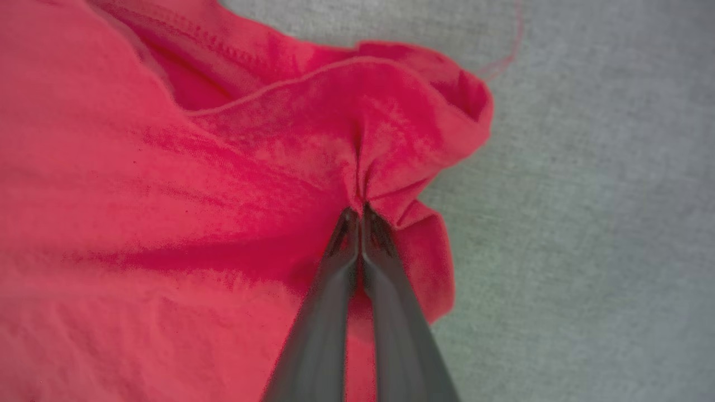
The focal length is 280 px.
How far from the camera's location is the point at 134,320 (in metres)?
0.117

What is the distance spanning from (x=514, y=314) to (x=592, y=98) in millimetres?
85

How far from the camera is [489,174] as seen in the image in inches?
3.73

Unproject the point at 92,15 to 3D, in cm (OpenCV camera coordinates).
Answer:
(-9.1, -6.3, 8.7)

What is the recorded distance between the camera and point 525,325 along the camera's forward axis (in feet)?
0.367

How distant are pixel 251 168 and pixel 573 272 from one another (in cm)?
13.0

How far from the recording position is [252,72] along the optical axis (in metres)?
0.090

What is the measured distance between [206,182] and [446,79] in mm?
91

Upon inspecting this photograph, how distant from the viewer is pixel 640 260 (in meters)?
0.101

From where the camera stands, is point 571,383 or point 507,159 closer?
point 507,159

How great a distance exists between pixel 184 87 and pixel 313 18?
0.049 meters

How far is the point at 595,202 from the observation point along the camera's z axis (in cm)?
9.6

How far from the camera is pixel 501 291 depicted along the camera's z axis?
10.8cm

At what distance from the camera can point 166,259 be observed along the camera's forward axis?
109 mm

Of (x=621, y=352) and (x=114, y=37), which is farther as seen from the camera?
(x=621, y=352)

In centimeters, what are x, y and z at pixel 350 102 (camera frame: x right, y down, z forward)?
(-0.2, -3.1, 8.8)

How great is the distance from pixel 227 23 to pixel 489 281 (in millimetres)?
132

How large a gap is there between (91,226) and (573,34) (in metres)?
0.191

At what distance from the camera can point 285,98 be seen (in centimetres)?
8.7

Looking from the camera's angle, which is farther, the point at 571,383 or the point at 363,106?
the point at 571,383

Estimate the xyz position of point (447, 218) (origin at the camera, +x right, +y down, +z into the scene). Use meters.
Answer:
(0.033, 0.007, 0.100)
